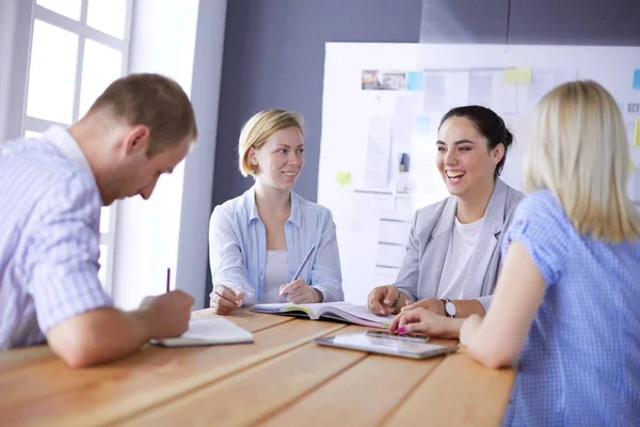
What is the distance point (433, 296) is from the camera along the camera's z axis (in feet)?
7.64

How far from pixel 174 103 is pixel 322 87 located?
2817 millimetres

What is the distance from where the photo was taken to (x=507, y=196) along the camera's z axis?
7.67 ft

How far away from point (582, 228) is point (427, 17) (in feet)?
8.93

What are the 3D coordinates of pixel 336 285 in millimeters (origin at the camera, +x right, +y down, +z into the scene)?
(57, 246, 2420)

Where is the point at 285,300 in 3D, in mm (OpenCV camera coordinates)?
(-120, 300, 2438)

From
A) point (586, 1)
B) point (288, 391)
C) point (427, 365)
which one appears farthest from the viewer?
point (586, 1)

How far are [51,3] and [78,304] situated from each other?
8.56 ft

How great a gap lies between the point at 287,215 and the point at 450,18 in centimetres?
171

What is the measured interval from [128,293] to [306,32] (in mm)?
1794

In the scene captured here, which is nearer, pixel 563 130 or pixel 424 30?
pixel 563 130

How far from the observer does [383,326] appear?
1.78m

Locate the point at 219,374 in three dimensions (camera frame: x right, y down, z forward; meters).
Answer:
(-0.16, 0.25, 1.09)

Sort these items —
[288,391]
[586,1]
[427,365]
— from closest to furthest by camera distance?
[288,391]
[427,365]
[586,1]

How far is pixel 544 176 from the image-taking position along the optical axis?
135cm

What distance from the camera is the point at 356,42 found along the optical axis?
401cm

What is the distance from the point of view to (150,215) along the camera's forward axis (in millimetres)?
3848

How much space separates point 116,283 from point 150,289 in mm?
201

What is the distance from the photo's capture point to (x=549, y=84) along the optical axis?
3531mm

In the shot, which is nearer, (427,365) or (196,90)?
(427,365)

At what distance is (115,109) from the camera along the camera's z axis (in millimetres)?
1262

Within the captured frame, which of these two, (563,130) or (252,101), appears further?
(252,101)

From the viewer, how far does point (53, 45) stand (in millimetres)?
3281
